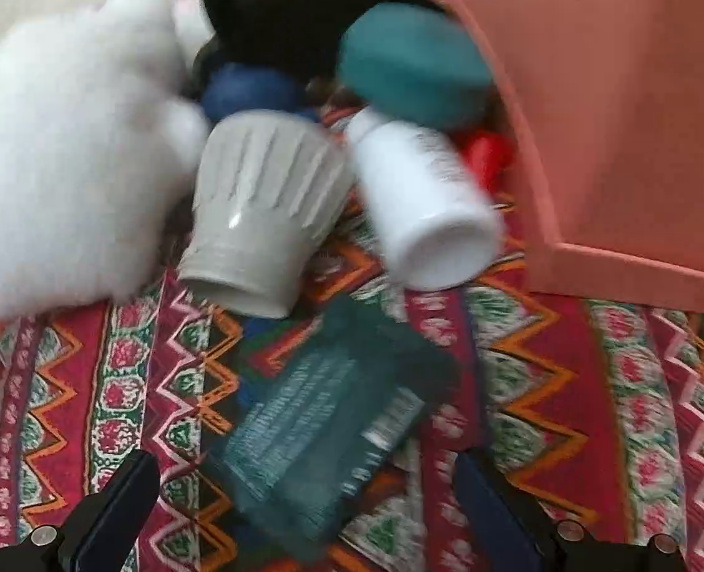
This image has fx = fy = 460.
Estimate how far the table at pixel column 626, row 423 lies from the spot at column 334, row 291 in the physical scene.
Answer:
11.9 cm.
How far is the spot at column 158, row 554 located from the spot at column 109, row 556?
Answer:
7.9 cm.
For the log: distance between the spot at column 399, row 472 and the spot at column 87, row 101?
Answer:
20.0 cm.
